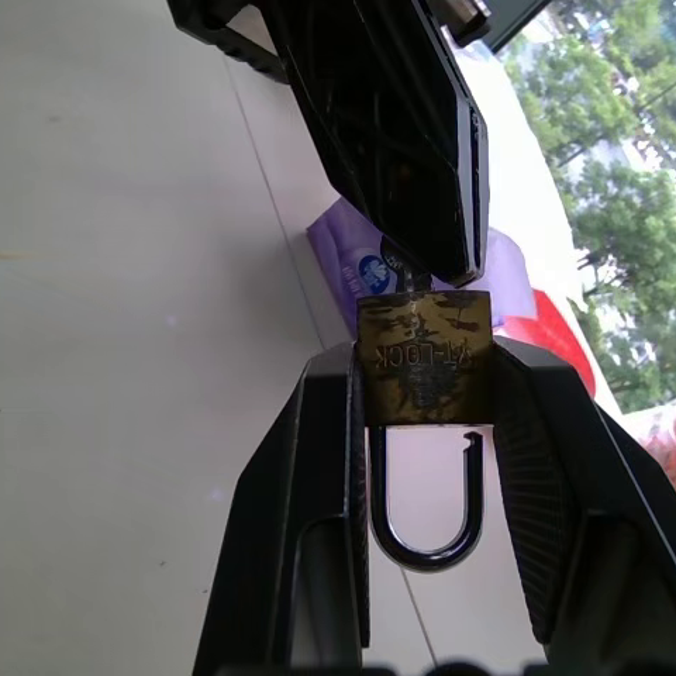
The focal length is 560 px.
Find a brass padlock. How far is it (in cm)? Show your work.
Location: (426, 341)
Edges: (423, 292), (425, 423)
Apparent size = √((425 − 423)² + (423 − 292)²) = 131 px
Physical size ≈ 2.3 cm
Distance from the camera = focal length × physical size ÷ apparent size = 560 × 2.3 ÷ 131 = 9.8 cm
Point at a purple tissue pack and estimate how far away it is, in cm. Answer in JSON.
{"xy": [344, 238], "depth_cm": 34.2}
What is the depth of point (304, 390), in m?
0.080
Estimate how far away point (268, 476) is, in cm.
6.6
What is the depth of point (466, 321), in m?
0.097
